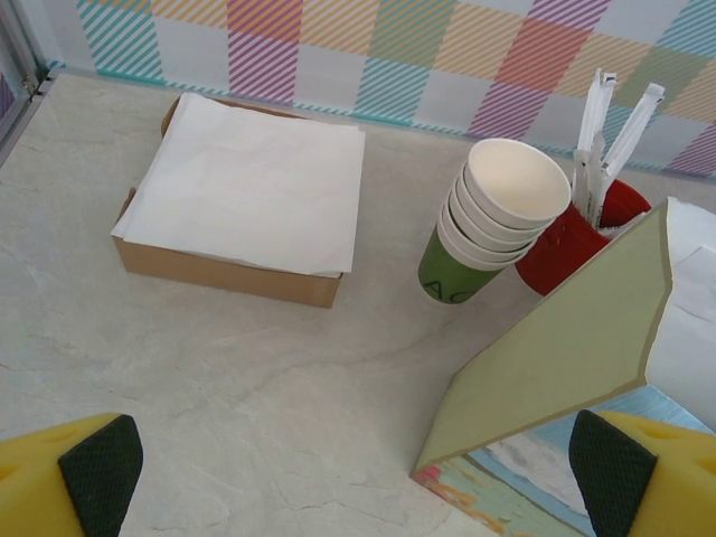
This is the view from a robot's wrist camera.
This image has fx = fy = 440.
Operator: I want to know how far pixel column 401, row 458 is from the camera.
Robot: 38 centimeters
Operator: Depth-wise, pixel column 580, row 508 or pixel column 101, row 497: which comes first?
Robot: Pixel column 101, row 497
Operator: Which is farther away in this picture, pixel column 672, row 224 or pixel column 338, row 116?
Robot: Pixel column 338, row 116
Operator: Is distance camera to pixel column 552, row 251 smaller than 20 centimeters? (Y/N)
Robot: N
Operator: distance from camera to pixel column 483, row 452?
Robot: 26 centimeters
Operator: Pixel column 401, row 458 to pixel column 580, row 508, how far?
Robot: 17 centimeters
